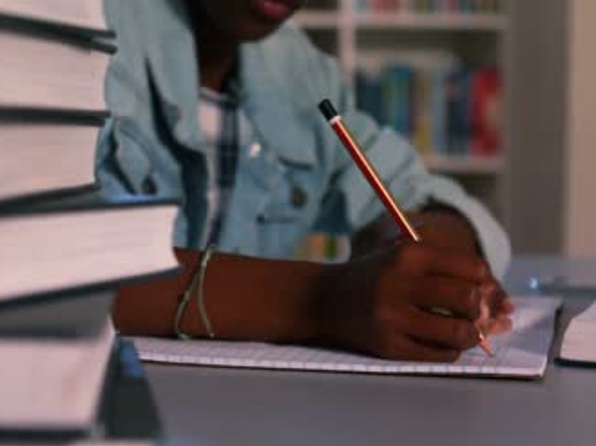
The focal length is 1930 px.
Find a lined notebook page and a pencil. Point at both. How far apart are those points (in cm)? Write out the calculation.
Lined notebook page: at (471, 363), depth ≈ 107.5 cm
Pencil: at (379, 187), depth ≈ 117.0 cm
Offset in the image plane ≈ 10.9 cm
Depth offset = 117.0 - 107.5 = 9.5 cm
Straight-line distance = √(offset in the image plane² + depth offset²) = √(10.9² + 9.5²) = 14.5 cm
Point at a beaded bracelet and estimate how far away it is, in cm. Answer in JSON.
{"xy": [200, 296], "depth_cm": 116.1}
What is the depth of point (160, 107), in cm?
149.5
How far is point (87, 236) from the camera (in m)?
0.824
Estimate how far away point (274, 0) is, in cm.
149.1
